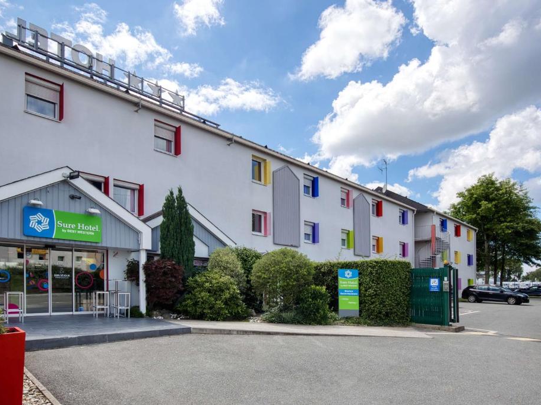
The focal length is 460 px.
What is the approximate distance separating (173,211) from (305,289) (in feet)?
16.3

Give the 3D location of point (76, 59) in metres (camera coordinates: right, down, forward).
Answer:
(-6.56, -4.87, 15.43)

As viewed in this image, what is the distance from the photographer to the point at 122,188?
15.9 metres

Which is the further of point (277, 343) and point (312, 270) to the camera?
point (312, 270)

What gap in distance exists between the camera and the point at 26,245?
12930 mm

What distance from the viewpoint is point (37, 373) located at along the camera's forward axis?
6.83 m

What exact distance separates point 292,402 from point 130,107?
12941mm

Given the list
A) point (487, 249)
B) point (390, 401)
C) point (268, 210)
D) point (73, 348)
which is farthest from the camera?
point (487, 249)

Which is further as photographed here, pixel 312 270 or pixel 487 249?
pixel 487 249

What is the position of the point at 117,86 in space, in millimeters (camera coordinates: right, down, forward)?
(-5486, -4168, 16333)

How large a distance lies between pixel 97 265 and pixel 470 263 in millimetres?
41911

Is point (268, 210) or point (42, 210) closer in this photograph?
point (42, 210)

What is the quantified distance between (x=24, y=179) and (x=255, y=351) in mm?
7303

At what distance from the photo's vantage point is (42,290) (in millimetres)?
13215

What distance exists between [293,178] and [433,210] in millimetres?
20024

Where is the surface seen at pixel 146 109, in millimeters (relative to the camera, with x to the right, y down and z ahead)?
(-4550, -3412, 16814)

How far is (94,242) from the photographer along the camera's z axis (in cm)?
1306

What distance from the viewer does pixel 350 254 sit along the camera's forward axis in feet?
93.0

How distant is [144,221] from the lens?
585 inches

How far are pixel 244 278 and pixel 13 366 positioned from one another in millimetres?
10686

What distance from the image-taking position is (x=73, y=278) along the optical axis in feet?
45.9

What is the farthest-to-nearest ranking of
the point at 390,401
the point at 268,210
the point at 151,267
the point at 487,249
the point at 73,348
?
1. the point at 487,249
2. the point at 268,210
3. the point at 151,267
4. the point at 73,348
5. the point at 390,401

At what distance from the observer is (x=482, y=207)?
47931 millimetres
